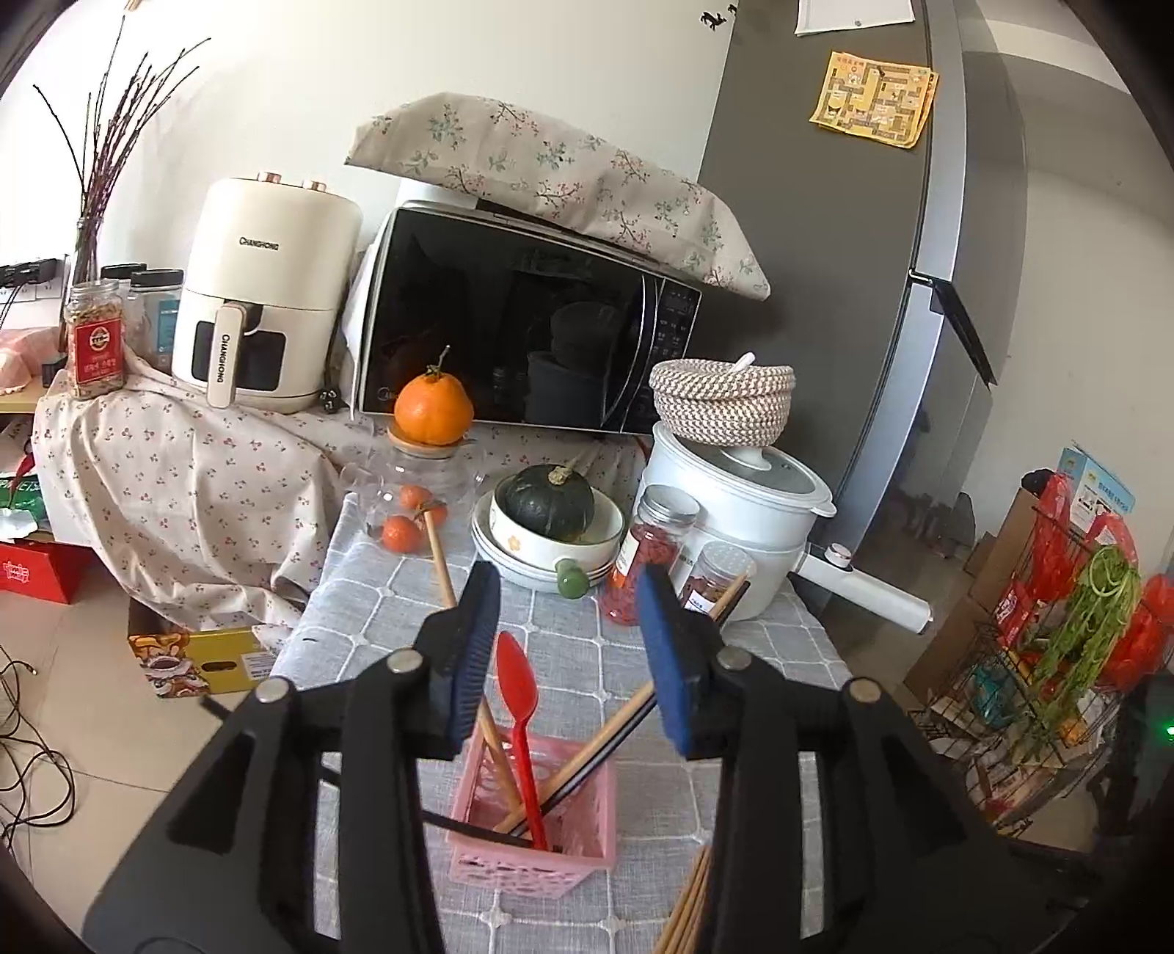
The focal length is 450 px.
Depth comparison between the dark squash at (548,498) and the pink perforated holder at (580,826): which is farther? The dark squash.
I'm about to grab the dark squash at (548,498). How wide is it, in cm? Round it. About 9 cm.
I'd like the distance from the camera to the red plastic spoon at (519,690). Answer in cm. Round it. About 18 cm.
